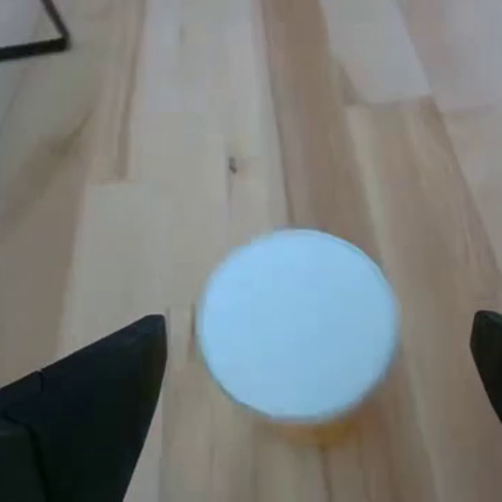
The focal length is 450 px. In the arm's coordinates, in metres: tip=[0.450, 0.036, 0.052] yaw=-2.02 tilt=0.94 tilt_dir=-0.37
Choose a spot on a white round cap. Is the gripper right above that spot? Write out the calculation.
White round cap: pixel (299, 315)
Where the gripper would land: (319, 334)
Offset right in the picture ≈ -0.004 m
Offset up in the picture ≈ -0.001 m
Picture right, in the arm's axes = (cos(yaw), sin(yaw)) = (cos(-2.02), sin(-2.02)) = (-0.434, -0.901)
Picture up, in the arm's axes = (-sin(yaw), cos(yaw)) = (0.901, -0.434)
Move = offset right × picture right + offset up × picture up = -0.004 × (-0.434, -0.901) + (-0.001) × (0.901, -0.434) = (0.001, 0.004) m
Goal = tip + move = (0.450, 0.036) + (0.001, 0.004) = (0.451, 0.040) m
Length of the move = √(0.001² + 0.004²) = 0.004 m
Lined up (within 0.02 m)? 0.004 < 0.02, so yes
